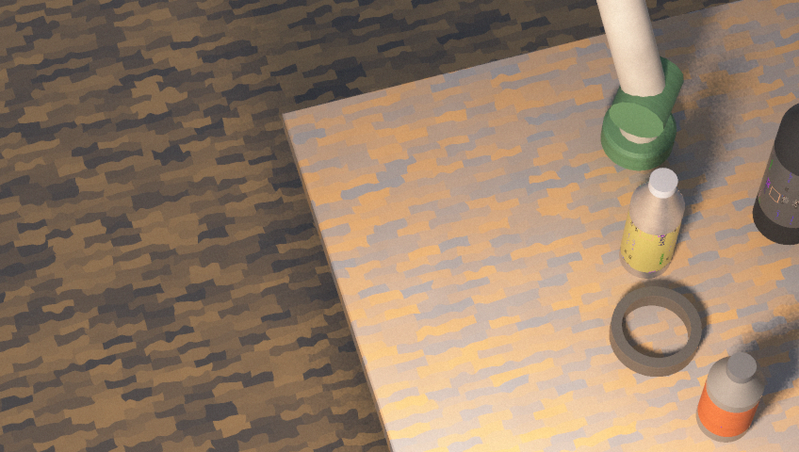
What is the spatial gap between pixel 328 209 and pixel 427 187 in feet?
0.38

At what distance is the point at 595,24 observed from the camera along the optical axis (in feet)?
11.26

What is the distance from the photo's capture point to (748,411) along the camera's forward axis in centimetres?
234.7

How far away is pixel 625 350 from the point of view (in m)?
2.43

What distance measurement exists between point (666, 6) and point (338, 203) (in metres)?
1.08

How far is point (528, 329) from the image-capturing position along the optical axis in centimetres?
247.0

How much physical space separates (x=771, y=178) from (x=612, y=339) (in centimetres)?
24.7

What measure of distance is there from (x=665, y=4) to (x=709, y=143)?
899mm

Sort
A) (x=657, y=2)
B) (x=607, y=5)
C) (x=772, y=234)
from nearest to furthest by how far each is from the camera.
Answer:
(x=607, y=5), (x=772, y=234), (x=657, y=2)

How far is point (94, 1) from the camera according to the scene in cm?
343.5

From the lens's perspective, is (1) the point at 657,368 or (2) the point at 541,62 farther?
(2) the point at 541,62

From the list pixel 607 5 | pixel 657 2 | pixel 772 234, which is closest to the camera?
pixel 607 5

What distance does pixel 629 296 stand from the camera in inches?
97.07

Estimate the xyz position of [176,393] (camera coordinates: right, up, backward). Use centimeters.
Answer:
(-31.1, -23.4, -311.9)

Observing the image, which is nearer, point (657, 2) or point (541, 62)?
point (541, 62)

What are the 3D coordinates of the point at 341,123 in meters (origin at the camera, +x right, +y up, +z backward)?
(-0.067, 0.119, -2.594)

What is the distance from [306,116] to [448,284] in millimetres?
273

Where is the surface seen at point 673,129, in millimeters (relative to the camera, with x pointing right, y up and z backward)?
(314, 111, -2558)

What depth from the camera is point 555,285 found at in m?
2.50

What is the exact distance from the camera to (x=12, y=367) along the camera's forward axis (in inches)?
123.34

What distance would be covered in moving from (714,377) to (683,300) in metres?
0.15

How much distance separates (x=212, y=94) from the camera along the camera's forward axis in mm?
3358
